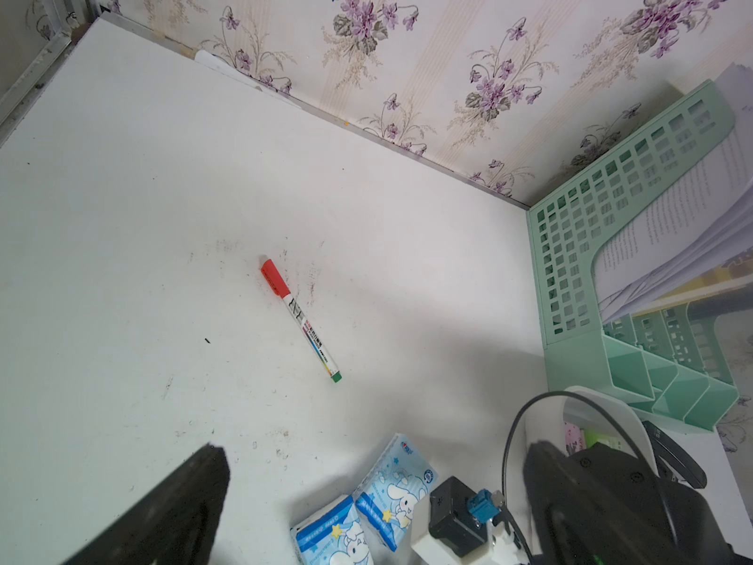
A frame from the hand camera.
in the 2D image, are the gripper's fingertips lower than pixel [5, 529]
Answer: No.
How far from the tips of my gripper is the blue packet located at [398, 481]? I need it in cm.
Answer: 23.9 cm away.
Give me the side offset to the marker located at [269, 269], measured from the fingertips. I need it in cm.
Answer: About 11.7 cm to the left.
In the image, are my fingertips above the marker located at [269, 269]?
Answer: No.
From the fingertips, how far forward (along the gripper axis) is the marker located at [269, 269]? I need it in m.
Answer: The marker located at [269, 269] is 0.246 m ahead.
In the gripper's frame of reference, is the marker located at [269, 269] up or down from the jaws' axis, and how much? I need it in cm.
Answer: Move the gripper 5.8 cm down.
